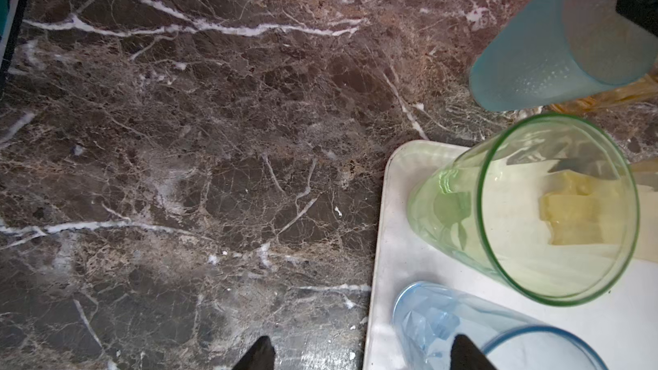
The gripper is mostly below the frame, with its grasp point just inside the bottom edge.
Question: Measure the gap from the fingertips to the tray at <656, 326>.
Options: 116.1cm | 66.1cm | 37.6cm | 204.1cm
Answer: 37.6cm

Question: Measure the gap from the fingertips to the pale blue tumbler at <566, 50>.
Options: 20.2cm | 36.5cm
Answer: 20.2cm

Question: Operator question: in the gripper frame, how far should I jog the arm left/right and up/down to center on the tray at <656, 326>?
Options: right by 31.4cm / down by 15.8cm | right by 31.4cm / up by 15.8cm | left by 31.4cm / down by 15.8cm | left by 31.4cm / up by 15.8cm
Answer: right by 31.4cm / down by 15.8cm

